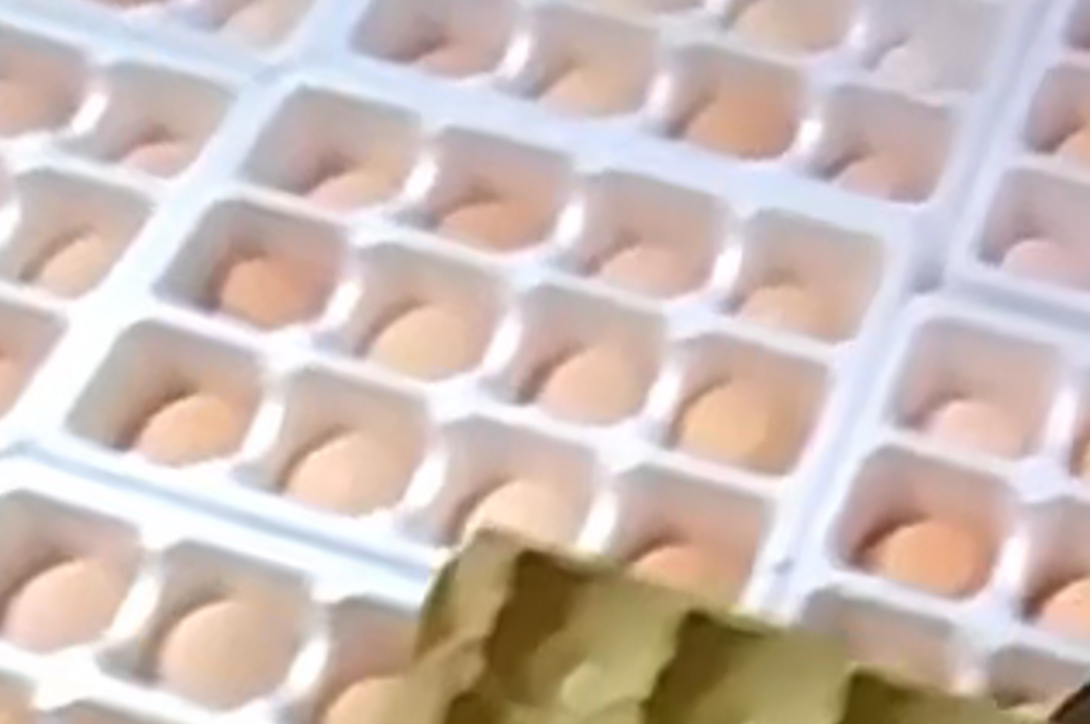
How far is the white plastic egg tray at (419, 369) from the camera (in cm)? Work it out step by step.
Edge pixels: (142, 246), (818, 448)
True size ~ 23.5 cm
Size in pixels = sqrt((818 - 142)**2 + (448 - 246)**2) = 706 px
Focal length ~ 2140 px
Depth = focal length * true size / size in pixels = 2140 * 23.5 / 706 = 71.2 cm
